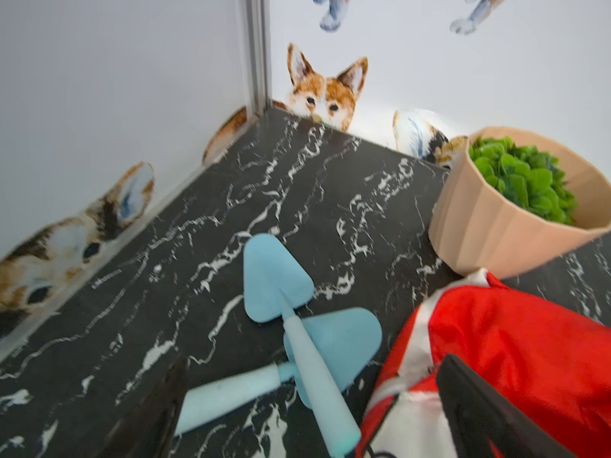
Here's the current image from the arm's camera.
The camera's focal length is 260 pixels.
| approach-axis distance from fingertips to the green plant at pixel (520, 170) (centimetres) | 16.5 |
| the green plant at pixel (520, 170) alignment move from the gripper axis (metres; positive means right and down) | (+0.185, -0.023) |
